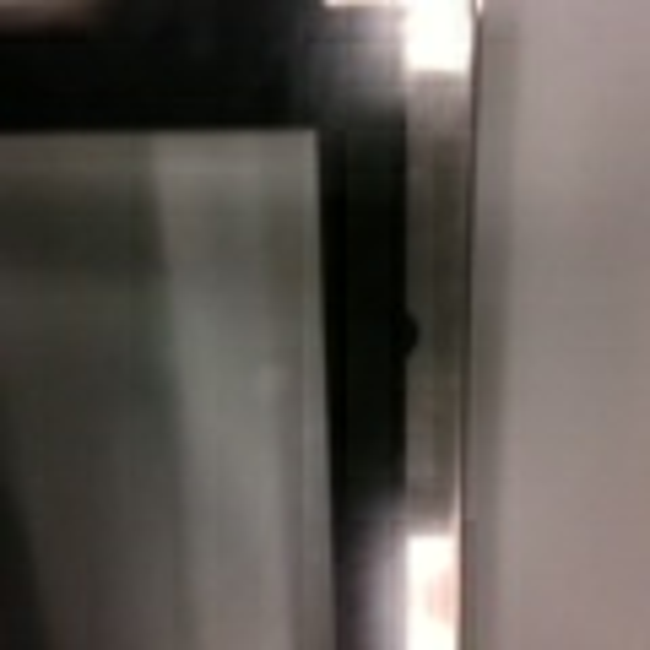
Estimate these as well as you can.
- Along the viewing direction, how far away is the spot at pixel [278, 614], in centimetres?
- 23.7 cm.
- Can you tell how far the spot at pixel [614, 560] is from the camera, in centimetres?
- 22.9 cm.
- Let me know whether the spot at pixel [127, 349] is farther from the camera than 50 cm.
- Nope.
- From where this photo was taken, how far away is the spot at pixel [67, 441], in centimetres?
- 23.1 cm.
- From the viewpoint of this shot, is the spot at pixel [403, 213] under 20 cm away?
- Yep.
